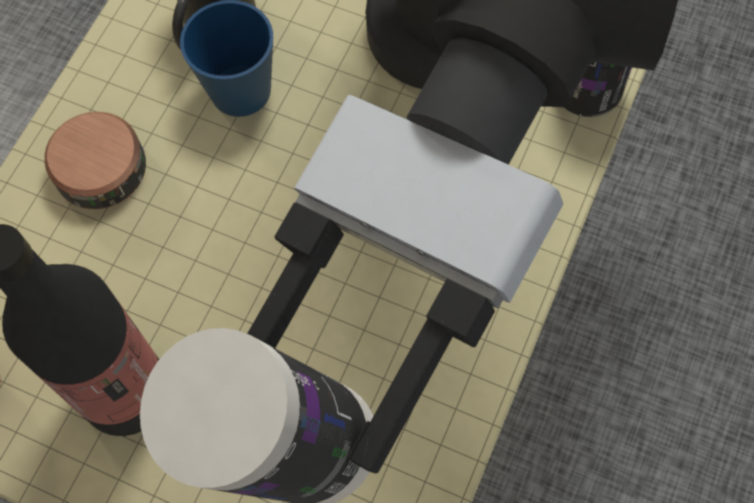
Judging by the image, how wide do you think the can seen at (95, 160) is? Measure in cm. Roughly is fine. 8 centimetres.
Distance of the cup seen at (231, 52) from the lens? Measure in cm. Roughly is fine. 100 centimetres.
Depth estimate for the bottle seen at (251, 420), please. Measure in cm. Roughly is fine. 44 centimetres.
